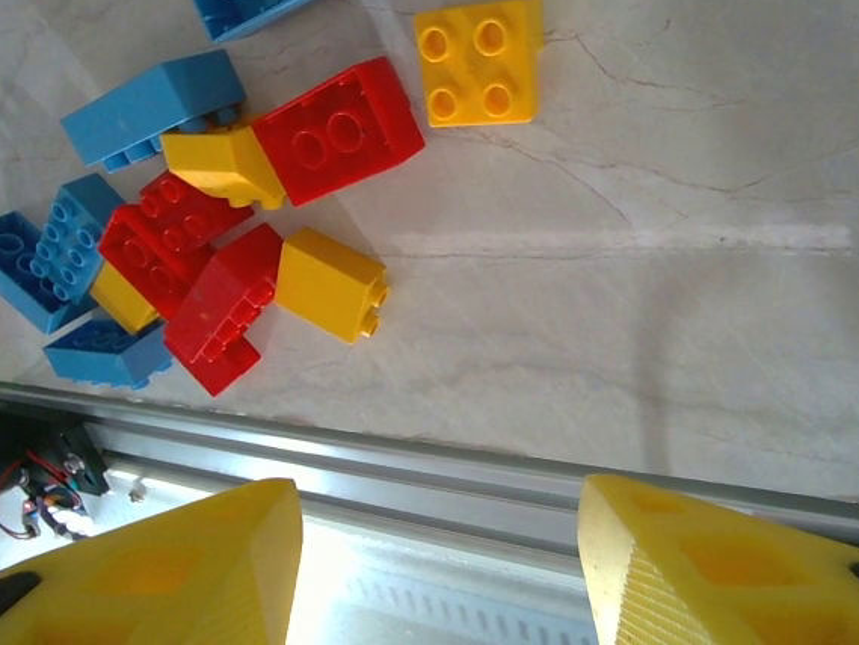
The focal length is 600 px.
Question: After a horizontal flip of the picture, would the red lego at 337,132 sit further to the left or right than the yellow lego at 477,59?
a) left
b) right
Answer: b

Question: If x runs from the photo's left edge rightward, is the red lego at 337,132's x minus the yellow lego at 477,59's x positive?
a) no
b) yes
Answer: a

